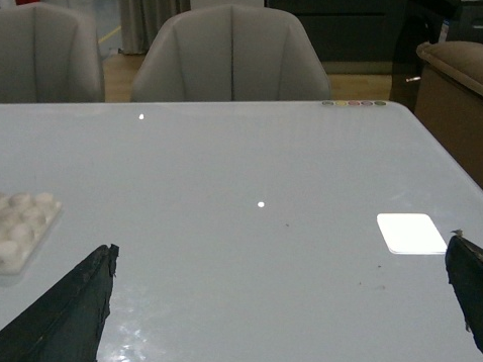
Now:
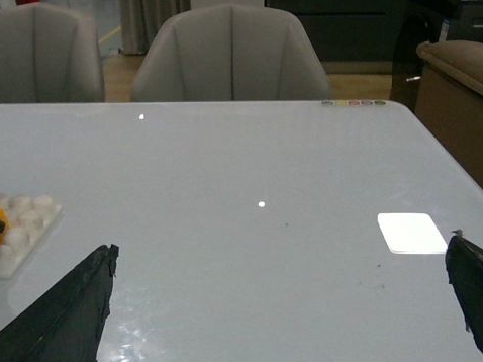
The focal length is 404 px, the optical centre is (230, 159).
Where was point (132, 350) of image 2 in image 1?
[133, 350]
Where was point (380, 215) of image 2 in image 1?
[380, 216]
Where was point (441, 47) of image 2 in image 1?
[440, 47]
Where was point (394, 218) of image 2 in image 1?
[394, 219]
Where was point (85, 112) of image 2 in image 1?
[85, 112]
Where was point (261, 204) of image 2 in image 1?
[260, 205]
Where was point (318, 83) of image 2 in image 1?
[318, 83]
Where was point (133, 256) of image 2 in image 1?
[134, 256]
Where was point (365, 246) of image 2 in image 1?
[365, 246]
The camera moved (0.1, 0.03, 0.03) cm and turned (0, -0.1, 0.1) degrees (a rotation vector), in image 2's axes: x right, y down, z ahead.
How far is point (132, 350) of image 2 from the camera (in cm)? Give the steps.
Match in image 1: (133, 350)
Lens distortion: small
With the camera's turn undone = (133, 350) rotated by (0, 0.1, -0.1) degrees = (134, 350)
Disparity in x = 134 - 132 = 2 px, too small to triangulate
Estimated depth ~ 36.8 cm
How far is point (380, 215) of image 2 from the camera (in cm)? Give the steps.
Match in image 1: (380, 216)
Lens distortion: small
With the camera's turn undone = (380, 216) rotated by (0, 0.1, -0.1) degrees = (381, 216)
Disparity in x = 381 - 380 = 1 px, too small to triangulate
Estimated depth ~ 53.6 cm
